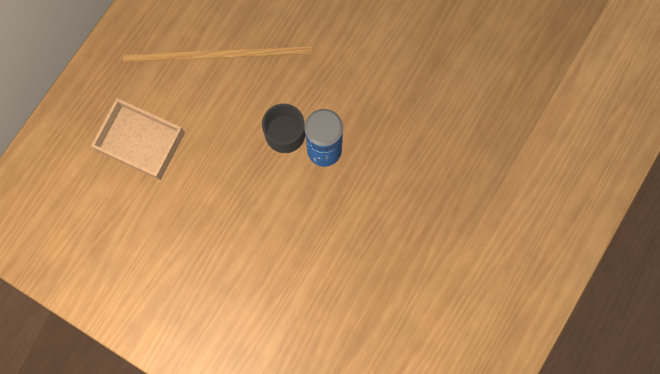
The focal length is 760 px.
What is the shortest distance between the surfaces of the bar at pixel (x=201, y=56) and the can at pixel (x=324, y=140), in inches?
5.2in
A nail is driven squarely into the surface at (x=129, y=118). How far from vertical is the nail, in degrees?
0°
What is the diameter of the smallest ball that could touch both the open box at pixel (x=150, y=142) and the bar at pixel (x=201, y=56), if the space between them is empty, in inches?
2.7in
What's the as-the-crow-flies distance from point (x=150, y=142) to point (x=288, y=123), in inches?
8.4in
